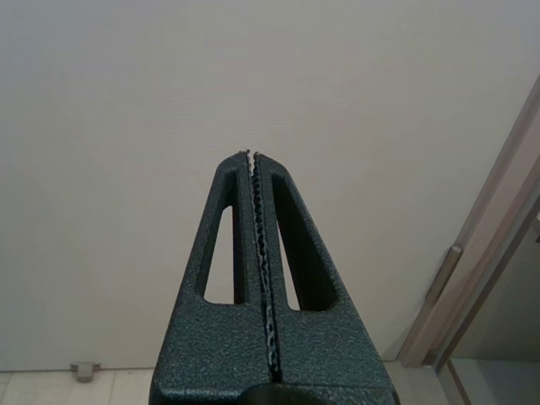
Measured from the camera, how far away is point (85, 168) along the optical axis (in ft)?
1.853

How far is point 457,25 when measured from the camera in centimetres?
52.9

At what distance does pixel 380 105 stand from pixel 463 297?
44.3 cm

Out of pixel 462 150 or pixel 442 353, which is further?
pixel 442 353

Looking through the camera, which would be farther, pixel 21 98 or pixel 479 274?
pixel 479 274

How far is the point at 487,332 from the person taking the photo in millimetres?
912

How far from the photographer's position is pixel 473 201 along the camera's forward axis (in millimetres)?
711

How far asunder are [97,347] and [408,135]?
61.9 cm

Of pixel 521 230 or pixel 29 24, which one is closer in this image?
pixel 29 24

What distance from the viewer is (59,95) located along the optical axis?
1.648 feet

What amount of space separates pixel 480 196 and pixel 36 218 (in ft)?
2.083

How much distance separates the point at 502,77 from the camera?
58.1cm

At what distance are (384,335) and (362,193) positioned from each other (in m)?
0.376

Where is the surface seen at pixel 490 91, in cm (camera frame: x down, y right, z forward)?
(-13.5, 26.4, 59.1)

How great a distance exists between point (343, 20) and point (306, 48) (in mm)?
48

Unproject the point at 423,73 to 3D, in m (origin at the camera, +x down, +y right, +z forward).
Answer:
(-0.151, 0.176, 0.559)

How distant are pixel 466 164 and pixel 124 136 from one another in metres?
0.460

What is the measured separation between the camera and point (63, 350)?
2.562 feet

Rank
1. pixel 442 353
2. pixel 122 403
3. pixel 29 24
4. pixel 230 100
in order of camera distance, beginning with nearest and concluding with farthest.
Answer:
pixel 29 24 → pixel 230 100 → pixel 122 403 → pixel 442 353

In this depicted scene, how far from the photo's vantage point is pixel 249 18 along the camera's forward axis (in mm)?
485

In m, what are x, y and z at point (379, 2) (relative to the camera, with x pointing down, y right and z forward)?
(-0.212, 0.113, 0.498)

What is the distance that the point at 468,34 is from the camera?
1.763 ft

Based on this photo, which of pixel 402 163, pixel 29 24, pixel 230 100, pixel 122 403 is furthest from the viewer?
pixel 122 403
